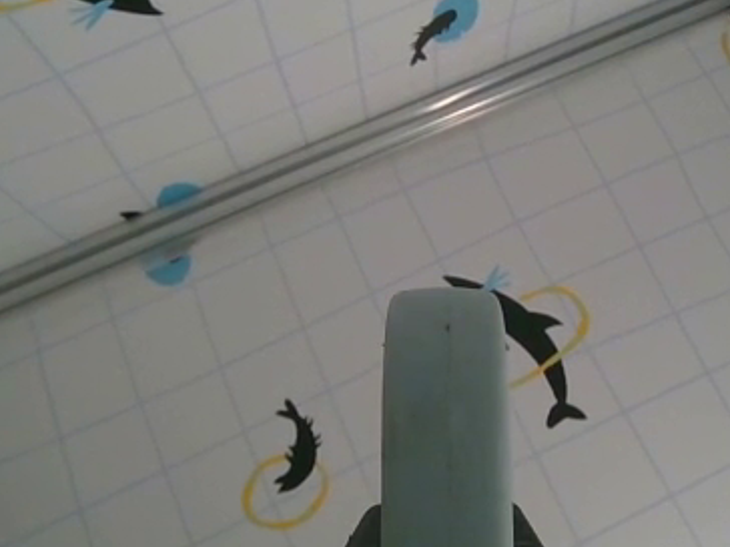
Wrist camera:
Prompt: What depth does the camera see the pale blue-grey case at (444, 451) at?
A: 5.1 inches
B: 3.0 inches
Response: B: 3.0 inches

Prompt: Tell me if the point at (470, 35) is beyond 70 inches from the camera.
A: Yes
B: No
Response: B: No

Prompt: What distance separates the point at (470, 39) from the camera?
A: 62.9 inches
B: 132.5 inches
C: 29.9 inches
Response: C: 29.9 inches

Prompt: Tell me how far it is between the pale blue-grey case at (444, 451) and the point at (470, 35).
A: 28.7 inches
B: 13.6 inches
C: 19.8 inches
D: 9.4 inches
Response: A: 28.7 inches

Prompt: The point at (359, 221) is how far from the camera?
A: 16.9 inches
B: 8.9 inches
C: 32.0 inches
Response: C: 32.0 inches

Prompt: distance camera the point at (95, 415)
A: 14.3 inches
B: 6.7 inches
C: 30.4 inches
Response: C: 30.4 inches

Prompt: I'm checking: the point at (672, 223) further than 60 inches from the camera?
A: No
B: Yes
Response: A: No

